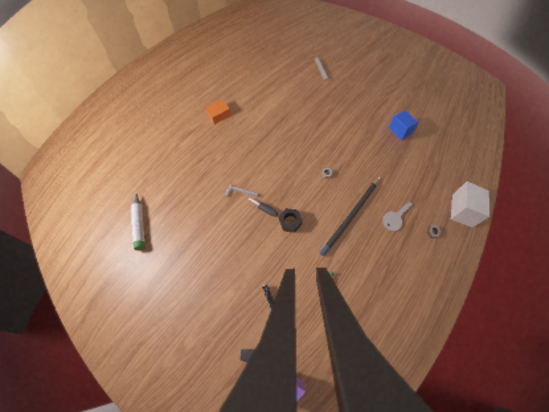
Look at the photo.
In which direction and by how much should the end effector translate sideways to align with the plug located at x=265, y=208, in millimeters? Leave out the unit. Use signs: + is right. -43
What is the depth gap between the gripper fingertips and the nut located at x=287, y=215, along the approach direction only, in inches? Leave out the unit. 6.9
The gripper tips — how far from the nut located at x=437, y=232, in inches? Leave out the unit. 9.6
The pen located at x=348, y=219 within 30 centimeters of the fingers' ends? yes
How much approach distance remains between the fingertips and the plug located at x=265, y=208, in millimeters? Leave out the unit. 177
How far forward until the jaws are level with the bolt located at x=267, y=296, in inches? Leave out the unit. 4.7
